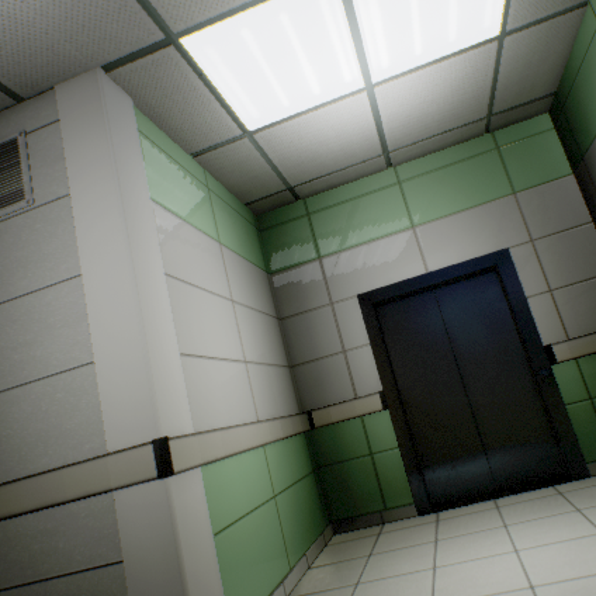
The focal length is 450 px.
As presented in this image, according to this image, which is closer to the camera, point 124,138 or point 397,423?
point 124,138

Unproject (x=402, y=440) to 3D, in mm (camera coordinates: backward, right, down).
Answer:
(-4013, 978, 1319)

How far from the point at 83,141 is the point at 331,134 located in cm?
192

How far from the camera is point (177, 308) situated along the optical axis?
2820 mm

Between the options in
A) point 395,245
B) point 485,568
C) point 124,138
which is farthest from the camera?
point 395,245

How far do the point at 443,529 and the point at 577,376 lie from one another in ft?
5.79

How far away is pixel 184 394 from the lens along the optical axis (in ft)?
8.32

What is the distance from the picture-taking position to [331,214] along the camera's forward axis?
4699mm

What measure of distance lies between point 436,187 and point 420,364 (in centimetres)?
177

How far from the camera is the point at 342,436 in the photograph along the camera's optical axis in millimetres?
4230

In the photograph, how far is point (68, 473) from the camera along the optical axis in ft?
7.63

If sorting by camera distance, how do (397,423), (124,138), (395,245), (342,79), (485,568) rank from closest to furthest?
1. (485,568)
2. (124,138)
3. (342,79)
4. (397,423)
5. (395,245)

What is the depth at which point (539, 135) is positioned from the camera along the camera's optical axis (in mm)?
4168

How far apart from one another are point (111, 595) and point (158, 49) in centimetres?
289

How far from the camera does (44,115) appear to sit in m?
2.89

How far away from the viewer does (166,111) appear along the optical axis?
324 cm

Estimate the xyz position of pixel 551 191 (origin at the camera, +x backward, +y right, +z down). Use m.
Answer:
(-4.03, 2.40, -1.00)

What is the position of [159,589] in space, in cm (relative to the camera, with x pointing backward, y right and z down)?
(-208, -62, 133)

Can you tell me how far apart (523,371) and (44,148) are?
401cm

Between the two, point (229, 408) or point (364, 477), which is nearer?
point (229, 408)

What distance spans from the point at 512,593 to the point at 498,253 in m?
2.87

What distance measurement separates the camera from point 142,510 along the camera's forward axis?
218 centimetres

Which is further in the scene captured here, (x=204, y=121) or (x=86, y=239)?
(x=204, y=121)
